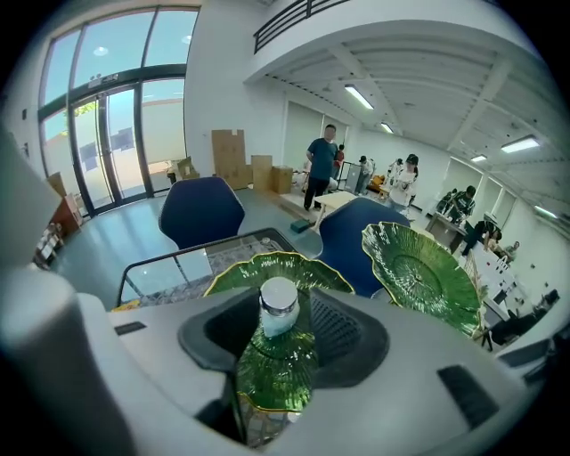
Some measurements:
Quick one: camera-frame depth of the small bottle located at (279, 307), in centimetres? 9.8 centimetres, roughly.
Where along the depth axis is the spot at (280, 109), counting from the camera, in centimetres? About 284.8 centimetres.
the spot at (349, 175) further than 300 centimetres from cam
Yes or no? Yes.
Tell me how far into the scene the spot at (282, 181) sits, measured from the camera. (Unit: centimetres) Its depth is about 346.1 centimetres.
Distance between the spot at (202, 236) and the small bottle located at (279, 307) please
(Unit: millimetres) Estimated: 761 millimetres.
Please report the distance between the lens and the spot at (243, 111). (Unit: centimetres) Approximately 241.3 centimetres.
